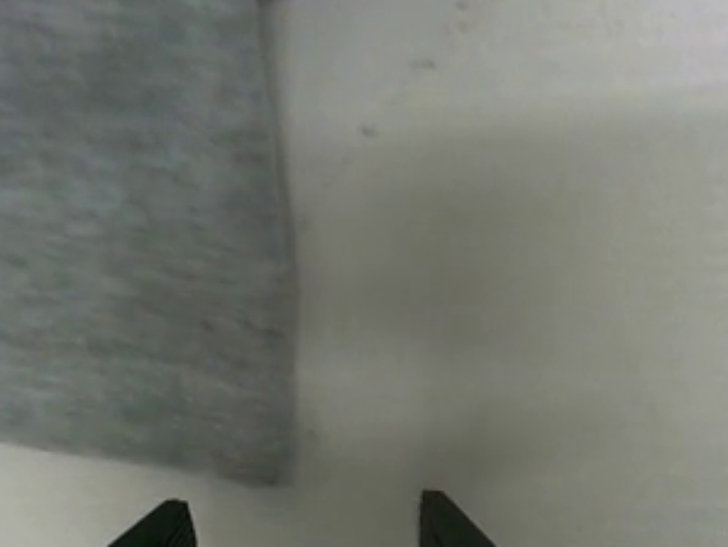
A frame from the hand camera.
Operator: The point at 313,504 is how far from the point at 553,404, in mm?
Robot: 43 mm or so.
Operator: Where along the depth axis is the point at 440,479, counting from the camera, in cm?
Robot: I'd estimate 14.7 cm.
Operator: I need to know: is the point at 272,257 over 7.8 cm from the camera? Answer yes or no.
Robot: yes
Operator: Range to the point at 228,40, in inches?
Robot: 5.5 in or so.
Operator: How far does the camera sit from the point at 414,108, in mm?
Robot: Around 135 mm.
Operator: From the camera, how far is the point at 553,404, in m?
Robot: About 0.139 m from the camera.
